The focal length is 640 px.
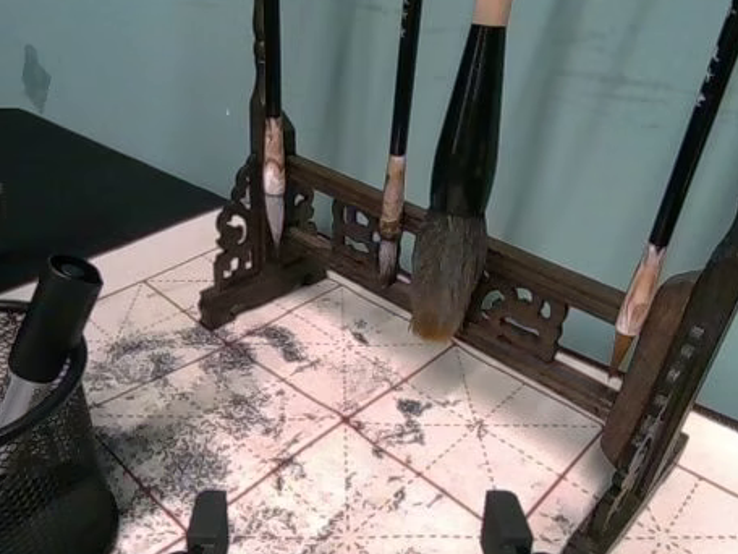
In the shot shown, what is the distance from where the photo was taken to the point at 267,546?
269 millimetres

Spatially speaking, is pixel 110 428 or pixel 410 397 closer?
pixel 110 428

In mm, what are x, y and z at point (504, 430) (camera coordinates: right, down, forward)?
(72, 82, 341)

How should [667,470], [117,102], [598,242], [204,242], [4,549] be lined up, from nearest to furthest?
[4,549] → [667,470] → [598,242] → [204,242] → [117,102]

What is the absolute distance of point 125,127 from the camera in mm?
653

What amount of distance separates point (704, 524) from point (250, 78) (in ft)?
1.42

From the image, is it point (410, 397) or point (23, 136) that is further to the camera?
point (23, 136)

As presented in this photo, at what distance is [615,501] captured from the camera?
253 millimetres

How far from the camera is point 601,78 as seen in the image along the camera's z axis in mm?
355

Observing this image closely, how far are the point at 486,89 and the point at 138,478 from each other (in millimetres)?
232

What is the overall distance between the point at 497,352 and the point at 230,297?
0.587 feet

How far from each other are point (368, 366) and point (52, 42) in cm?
54.9

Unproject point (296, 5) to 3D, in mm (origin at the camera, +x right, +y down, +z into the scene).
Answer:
(-52, -194, 463)

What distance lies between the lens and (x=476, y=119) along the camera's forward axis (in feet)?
0.83

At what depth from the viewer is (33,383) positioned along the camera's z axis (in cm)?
22.8

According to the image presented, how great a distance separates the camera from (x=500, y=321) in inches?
12.15

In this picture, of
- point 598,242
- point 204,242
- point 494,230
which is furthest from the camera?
point 204,242

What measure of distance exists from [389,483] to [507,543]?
165mm

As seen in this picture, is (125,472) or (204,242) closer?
(125,472)

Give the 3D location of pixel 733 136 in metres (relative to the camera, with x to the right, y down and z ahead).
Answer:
(0.180, -0.069, 0.329)

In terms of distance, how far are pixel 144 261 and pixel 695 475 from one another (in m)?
0.38

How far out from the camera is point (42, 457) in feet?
0.69

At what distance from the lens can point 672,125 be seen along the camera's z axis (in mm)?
343
